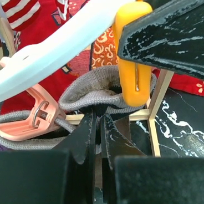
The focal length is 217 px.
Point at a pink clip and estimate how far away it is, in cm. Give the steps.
Position in the image: (30, 123)
Edge pixels: (16, 140), (52, 97)
Size in the image = √((52 - 16)² + (140 - 97)²) = 56 px
Physical size ≈ 3.7 cm
Depth = focal length × physical size / size in the image = 217 × 3.7 / 56 = 14.3 cm
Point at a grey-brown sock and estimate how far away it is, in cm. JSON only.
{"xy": [97, 87], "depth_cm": 14.2}
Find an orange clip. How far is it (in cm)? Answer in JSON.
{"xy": [135, 82], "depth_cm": 10.2}
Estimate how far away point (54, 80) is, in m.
0.471
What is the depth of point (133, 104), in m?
0.109
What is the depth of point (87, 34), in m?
0.086
